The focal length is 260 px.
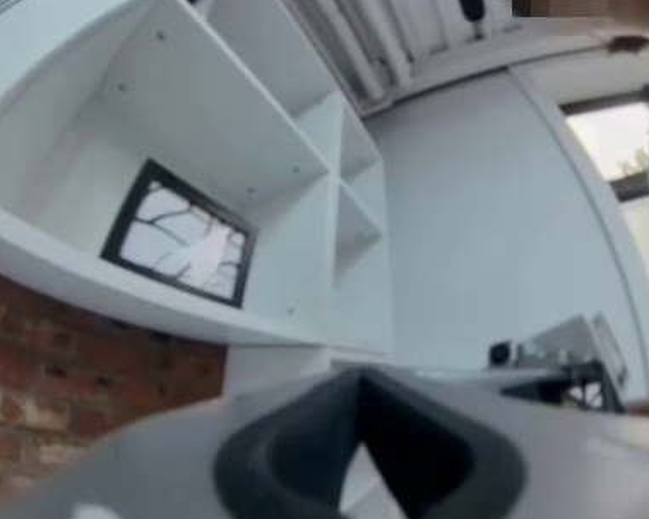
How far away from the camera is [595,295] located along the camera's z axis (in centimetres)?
55.6

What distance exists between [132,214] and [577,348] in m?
0.34

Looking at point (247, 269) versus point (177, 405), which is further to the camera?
point (177, 405)

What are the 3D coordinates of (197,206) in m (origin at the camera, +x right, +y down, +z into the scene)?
(-0.133, -0.053, 0.256)

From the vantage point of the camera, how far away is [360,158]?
81.6cm

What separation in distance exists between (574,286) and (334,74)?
1387 millimetres

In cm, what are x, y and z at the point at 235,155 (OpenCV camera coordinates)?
(-16.9, -19.1, 45.1)

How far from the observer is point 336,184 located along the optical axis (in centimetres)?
48.9

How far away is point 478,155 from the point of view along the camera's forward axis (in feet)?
3.23

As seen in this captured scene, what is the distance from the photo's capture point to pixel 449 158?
3.497 feet

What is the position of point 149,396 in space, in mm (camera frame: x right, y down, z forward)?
(-312, 244, 396)

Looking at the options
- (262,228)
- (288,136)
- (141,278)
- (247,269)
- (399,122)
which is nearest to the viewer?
(141,278)

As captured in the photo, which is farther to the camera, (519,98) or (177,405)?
(519,98)

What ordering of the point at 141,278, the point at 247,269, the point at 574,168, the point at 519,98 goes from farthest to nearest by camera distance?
the point at 519,98 > the point at 574,168 > the point at 247,269 > the point at 141,278

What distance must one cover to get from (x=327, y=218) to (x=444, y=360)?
656mm

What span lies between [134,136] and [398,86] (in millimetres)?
1353

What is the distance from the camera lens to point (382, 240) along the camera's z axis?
69.2cm

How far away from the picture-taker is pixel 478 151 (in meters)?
0.99

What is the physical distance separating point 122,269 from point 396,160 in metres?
1.30

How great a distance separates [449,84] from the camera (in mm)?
1271

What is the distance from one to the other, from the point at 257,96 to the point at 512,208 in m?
0.95

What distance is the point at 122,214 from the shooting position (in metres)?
0.19

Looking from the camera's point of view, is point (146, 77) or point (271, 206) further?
point (271, 206)
